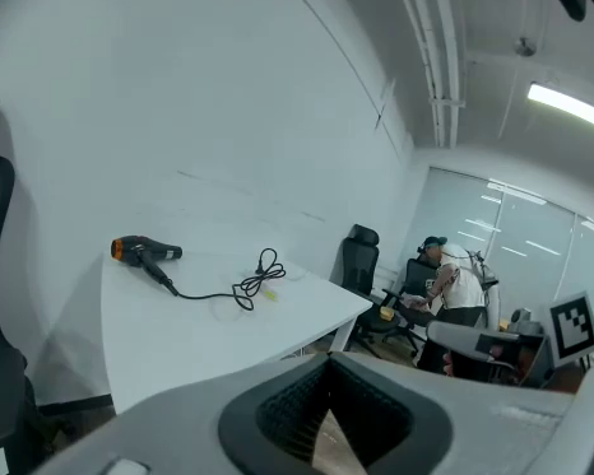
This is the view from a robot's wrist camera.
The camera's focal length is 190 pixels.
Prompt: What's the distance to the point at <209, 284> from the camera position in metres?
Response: Roughly 0.59 metres.

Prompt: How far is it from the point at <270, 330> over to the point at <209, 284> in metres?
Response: My estimate is 0.27 metres.

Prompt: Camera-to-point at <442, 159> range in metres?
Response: Maybe 2.18 metres.

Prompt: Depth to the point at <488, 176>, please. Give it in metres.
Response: Looks like 1.77 metres.

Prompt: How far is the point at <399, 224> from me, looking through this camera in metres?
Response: It's 2.47 metres away.

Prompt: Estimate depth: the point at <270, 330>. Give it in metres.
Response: The camera is 0.44 metres from the point at <270, 330>.

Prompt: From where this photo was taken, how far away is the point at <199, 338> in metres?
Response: 0.35 metres from the camera.

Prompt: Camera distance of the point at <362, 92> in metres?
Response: Somewhere near 1.27 metres.

